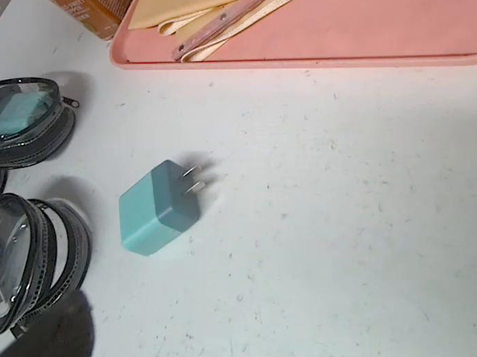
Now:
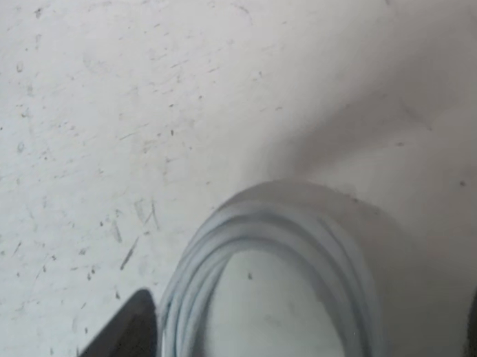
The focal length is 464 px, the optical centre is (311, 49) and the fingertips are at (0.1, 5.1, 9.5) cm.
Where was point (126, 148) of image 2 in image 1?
[316, 351]
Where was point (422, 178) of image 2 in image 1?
out of view
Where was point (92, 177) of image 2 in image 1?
[285, 354]
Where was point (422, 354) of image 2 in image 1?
out of view
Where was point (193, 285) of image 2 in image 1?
out of view
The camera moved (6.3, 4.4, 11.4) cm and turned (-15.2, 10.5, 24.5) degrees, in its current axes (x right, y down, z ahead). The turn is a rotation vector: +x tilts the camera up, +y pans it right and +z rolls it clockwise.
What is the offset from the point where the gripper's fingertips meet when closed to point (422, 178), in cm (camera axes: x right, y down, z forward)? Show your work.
Match in image 1: out of view, so can't triangulate
Estimated depth ≈ 10.7 cm
Right of the camera ≈ 2.6 cm
Down from the camera ≈ 2.8 cm
From the fingertips = (right, down, depth) - fingertips = (2.6, 2.8, 10.7) - (0.1, 5.1, 9.5) = (2.5, -2.3, 1.2) cm
Between the fingers? no
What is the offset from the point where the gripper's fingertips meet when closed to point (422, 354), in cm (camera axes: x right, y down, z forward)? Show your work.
Match in image 1: out of view, so can't triangulate
Estimated depth ≈ 10.2 cm
Right of the camera ≈ 2.4 cm
Down from the camera ≈ 6.3 cm
From the fingertips = (right, down, depth) - fingertips = (2.4, 6.3, 10.2) - (0.1, 5.1, 9.5) = (2.3, 1.2, 0.7) cm
Between the fingers? maybe
